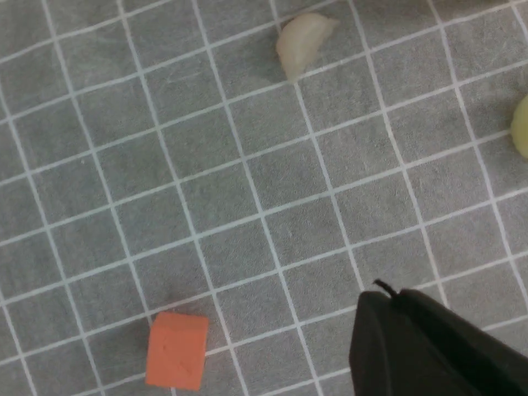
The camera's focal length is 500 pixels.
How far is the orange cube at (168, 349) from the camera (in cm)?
31.0
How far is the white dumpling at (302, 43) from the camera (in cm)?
32.6
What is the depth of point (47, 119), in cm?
34.9
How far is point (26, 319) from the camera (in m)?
0.353
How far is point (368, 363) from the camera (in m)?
0.103
